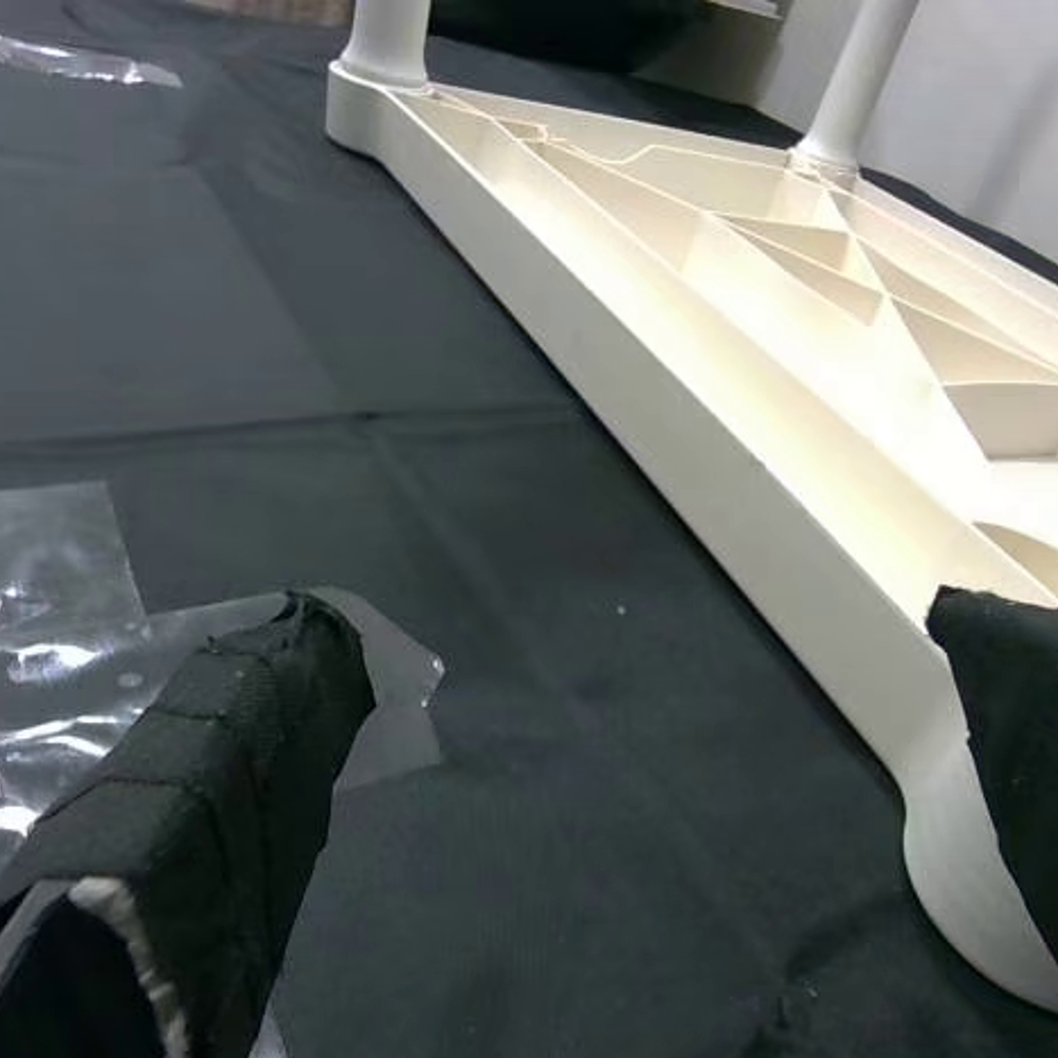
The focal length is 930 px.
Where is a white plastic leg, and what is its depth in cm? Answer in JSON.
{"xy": [365, 55], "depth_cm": 45.3}
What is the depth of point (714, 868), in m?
0.170
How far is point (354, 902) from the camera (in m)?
0.145
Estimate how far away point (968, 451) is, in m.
0.294
